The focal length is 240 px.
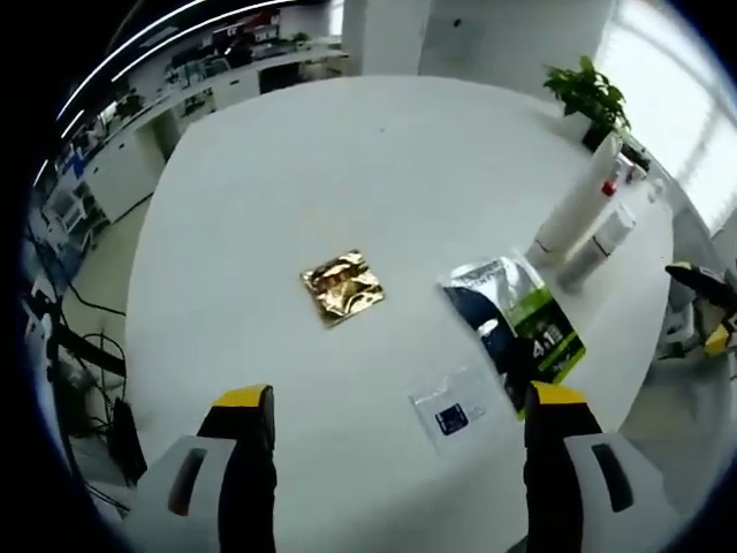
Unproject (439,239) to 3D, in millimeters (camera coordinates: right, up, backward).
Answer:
(51, 50, -265)

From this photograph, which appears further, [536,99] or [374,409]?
[536,99]

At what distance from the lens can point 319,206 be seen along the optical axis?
0.275 metres

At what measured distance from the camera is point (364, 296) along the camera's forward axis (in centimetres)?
22.1

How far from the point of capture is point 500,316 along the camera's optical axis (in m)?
0.217

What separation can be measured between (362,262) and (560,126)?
1131 millimetres

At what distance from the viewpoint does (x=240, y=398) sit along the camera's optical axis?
79 mm

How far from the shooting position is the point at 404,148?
14.33 inches

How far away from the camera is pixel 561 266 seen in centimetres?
26.1

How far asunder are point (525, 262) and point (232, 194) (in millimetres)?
406

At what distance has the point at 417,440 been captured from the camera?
0.531ft

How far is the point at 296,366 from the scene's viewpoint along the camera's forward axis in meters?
0.182

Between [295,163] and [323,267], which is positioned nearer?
[323,267]

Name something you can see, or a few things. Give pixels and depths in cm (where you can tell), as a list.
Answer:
- blue label (451, 406): 17.8 cm
- round white table (346, 150): 34.7 cm
- tall white tube (576, 202): 17.2 cm
- small gold foil packet (342, 287): 22.3 cm
- potted plant (593, 98)
- smaller bottle (599, 242): 17.7 cm

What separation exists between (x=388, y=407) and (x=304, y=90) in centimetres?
86.3

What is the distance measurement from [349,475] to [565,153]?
2.771 feet

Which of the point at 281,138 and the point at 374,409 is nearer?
the point at 374,409

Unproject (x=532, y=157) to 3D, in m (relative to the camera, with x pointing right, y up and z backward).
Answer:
(0.314, 0.285, -0.429)
